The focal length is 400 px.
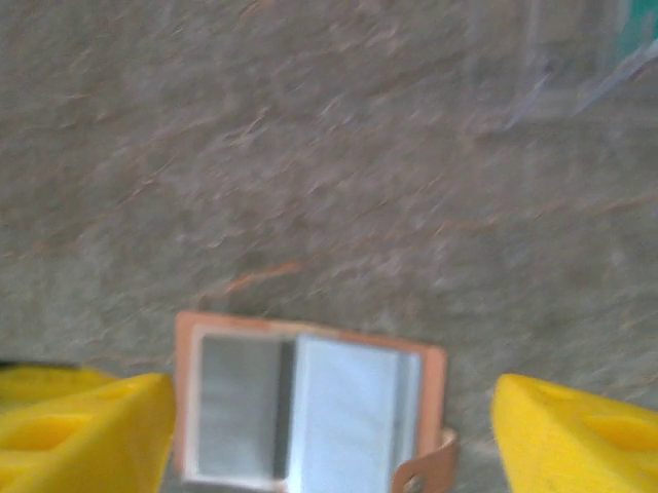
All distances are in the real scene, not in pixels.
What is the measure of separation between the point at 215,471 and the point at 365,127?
0.221 m

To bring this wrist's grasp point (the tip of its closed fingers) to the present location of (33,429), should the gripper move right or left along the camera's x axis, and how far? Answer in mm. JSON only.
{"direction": "left", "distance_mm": 53}

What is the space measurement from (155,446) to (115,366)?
249 mm

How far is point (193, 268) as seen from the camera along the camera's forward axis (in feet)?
0.876

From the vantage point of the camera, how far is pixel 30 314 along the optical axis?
0.332 m

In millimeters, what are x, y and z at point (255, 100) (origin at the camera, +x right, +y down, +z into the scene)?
(-48, -89, 248)

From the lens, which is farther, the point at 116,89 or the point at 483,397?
the point at 116,89

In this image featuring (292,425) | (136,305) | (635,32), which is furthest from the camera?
(136,305)

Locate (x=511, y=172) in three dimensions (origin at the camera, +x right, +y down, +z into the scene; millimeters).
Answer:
(86, -35, 194)

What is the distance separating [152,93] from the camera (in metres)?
0.280

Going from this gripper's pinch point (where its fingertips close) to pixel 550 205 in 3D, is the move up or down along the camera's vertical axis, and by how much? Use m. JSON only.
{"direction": "up", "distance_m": 0.053}

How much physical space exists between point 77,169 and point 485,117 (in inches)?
11.65

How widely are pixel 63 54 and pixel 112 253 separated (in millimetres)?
166

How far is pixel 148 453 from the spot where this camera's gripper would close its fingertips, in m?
0.041

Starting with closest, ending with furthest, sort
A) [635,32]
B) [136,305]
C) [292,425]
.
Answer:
1. [635,32]
2. [292,425]
3. [136,305]

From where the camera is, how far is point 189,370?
0.242 m

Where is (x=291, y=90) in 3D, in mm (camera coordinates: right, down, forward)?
(-25, -91, 239)

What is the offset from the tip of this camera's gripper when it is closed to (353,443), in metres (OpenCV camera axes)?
(0.010, 0.072, 0.121)

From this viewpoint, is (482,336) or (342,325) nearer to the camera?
(482,336)

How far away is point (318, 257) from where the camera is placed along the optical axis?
23.3cm

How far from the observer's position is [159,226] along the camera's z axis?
0.278 m

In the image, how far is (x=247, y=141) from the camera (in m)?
0.251

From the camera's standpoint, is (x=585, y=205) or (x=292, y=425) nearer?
(x=585, y=205)

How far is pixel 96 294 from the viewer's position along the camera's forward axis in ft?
0.993

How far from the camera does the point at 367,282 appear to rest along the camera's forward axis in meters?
0.222

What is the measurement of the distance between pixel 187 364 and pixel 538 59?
25.1cm

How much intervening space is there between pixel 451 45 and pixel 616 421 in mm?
189
